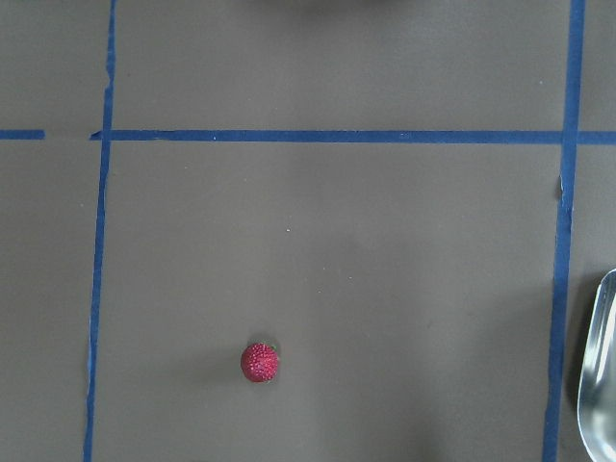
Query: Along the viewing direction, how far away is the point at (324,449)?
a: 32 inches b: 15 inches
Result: b
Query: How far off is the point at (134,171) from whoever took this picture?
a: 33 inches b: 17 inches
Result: b
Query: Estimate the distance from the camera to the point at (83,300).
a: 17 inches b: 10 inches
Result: a
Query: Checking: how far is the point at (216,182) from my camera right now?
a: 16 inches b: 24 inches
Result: a
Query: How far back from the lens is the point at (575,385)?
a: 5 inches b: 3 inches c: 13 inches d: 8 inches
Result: c
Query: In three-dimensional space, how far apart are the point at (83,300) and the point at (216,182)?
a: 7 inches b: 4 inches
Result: a
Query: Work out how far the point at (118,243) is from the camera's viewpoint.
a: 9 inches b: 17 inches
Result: b
